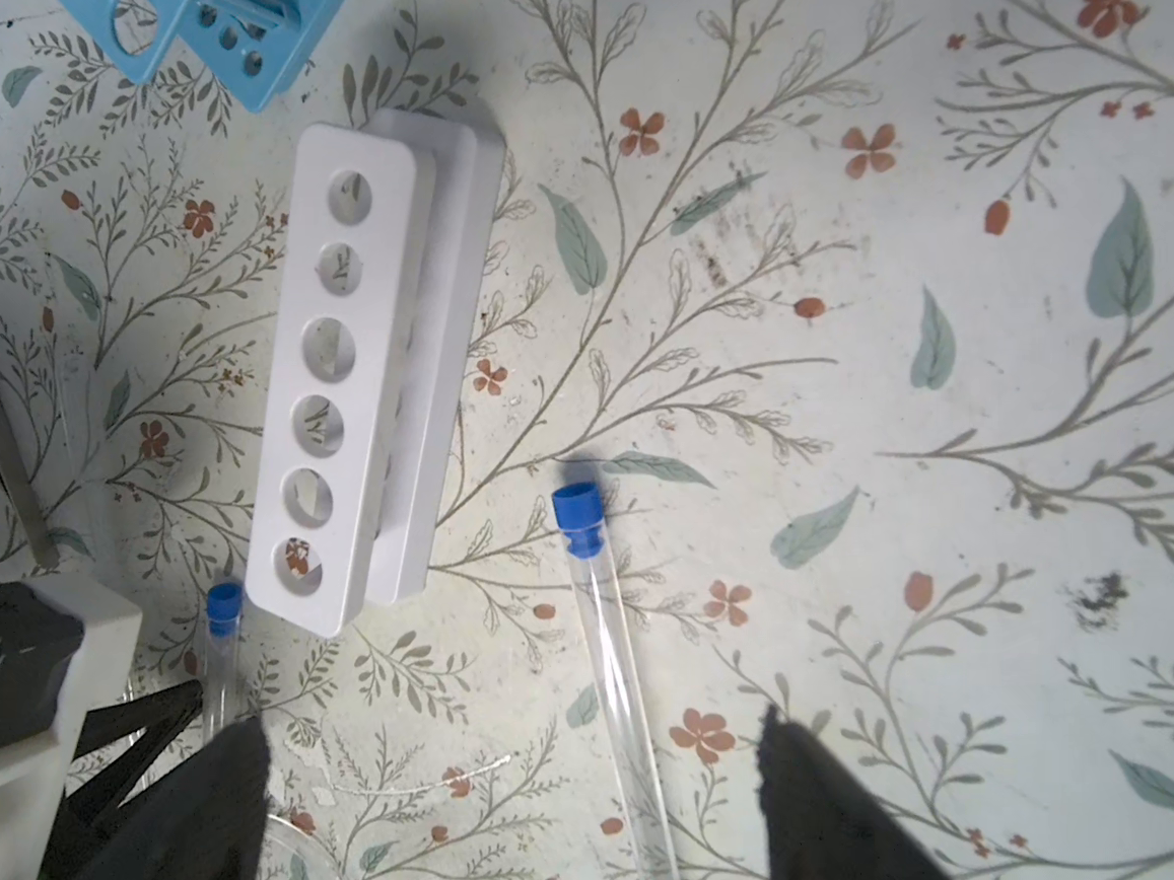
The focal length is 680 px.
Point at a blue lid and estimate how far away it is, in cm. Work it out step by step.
Pixel: (579, 501)
Edges: (572, 485), (592, 556)
Size in pixels = sqrt((592 - 572)^2 + (556 - 485)^2) = 74 px
Real size: about 2.3 cm
Depth = focal length * real size / size in pixels = 680 * 2.3 / 74 = 21.1 cm
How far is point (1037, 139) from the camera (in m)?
0.174
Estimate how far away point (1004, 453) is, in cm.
18.7
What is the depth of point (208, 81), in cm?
24.8
